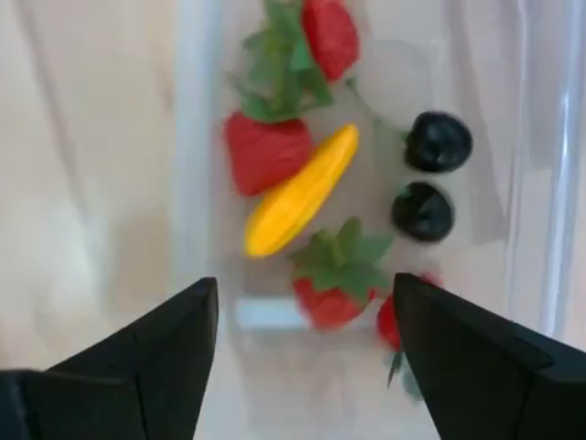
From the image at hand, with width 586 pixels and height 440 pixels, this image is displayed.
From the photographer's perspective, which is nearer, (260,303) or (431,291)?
(431,291)

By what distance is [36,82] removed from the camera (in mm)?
144

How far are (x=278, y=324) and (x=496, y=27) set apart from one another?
6.27 inches

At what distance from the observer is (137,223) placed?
154 mm

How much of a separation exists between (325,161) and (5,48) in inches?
5.02

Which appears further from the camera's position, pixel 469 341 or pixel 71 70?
pixel 71 70

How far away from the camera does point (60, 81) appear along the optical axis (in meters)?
0.146

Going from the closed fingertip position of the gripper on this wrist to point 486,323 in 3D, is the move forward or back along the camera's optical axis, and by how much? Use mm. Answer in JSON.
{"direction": "back", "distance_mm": 33}

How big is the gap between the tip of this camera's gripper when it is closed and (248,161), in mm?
57

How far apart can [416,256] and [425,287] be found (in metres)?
0.083

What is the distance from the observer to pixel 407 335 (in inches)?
3.88

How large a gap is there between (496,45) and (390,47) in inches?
1.93

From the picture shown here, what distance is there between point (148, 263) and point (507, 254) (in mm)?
158

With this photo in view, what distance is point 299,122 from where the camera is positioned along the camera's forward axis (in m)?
0.149

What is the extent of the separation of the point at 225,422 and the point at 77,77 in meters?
0.152

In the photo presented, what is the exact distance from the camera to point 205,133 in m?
0.157

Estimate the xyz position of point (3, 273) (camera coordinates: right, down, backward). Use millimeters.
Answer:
(-113, 21, -145)

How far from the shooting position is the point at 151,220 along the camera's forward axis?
15.5cm

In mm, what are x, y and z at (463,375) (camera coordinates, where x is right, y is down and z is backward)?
(32, 29, -76)

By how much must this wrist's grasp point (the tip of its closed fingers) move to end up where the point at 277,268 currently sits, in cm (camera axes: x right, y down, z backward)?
(-1.0, 0.0, -5.6)

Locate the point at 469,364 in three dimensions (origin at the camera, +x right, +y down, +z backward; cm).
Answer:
(3.2, 2.7, -7.4)

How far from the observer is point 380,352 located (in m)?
0.176

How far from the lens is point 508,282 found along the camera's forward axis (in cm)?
18.6

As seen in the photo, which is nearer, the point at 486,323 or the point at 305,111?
the point at 486,323

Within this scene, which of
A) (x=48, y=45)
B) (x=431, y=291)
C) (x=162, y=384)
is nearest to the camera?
(x=162, y=384)

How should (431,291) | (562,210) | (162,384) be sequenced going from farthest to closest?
1. (562,210)
2. (431,291)
3. (162,384)

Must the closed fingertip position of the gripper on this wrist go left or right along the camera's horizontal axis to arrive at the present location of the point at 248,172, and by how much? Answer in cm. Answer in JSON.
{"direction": "left", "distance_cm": 1.9}
